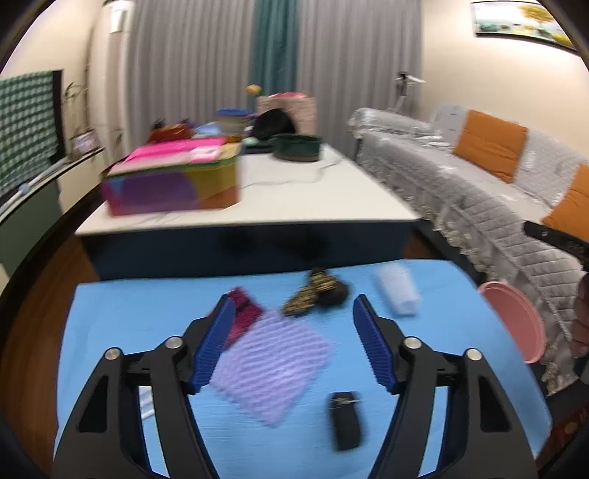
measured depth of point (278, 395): 20 centimeters
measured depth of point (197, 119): 169 centimeters
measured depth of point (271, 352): 23 centimeters
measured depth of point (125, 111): 123 centimeters
